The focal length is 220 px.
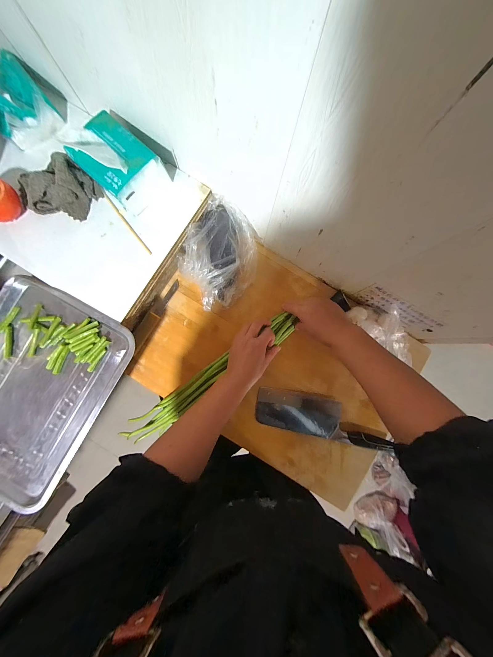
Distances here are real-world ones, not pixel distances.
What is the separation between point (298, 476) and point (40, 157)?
78.9 centimetres

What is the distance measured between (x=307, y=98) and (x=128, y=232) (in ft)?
1.158

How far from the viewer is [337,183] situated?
9.87 inches

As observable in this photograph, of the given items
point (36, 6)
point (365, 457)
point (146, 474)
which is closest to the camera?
point (146, 474)

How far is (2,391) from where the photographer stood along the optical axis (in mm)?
401

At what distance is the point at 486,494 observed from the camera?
19.8 cm

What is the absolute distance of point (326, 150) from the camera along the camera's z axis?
0.743 ft

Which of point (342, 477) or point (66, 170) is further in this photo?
point (342, 477)

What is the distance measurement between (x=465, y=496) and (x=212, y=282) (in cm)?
42.7

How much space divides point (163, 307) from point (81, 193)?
0.774 ft

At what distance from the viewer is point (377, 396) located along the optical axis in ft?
0.956

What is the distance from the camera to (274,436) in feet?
1.543

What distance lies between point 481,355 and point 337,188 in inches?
67.97

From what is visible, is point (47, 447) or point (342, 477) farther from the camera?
point (342, 477)

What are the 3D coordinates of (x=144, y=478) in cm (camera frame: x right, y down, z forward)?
(-11.4, 16.7, 24.8)

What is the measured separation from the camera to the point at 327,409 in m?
0.462

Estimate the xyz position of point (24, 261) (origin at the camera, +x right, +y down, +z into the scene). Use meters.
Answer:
(-0.385, -0.116, 0.388)

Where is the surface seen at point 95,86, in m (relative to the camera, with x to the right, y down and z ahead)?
(-0.238, -0.381, 0.353)

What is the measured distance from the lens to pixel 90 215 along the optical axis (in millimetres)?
397

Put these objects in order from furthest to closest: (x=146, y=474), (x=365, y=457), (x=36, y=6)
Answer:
(x=365, y=457) → (x=36, y=6) → (x=146, y=474)

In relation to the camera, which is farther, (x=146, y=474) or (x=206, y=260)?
(x=206, y=260)

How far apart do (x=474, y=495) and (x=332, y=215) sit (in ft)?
1.078

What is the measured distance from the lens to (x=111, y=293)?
431mm
